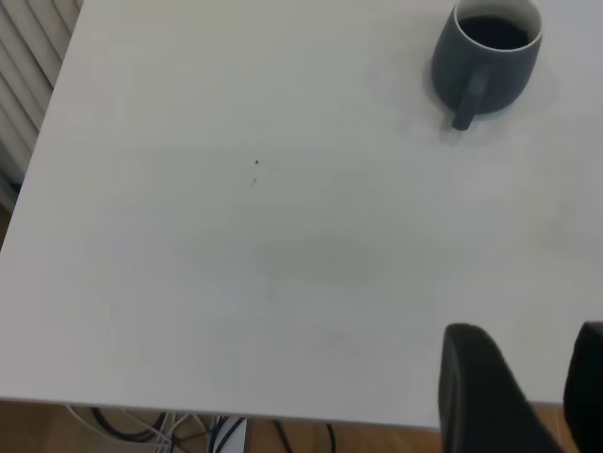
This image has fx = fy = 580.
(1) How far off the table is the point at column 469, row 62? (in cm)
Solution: 5.9
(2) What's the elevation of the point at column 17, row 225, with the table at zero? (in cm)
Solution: 0.0
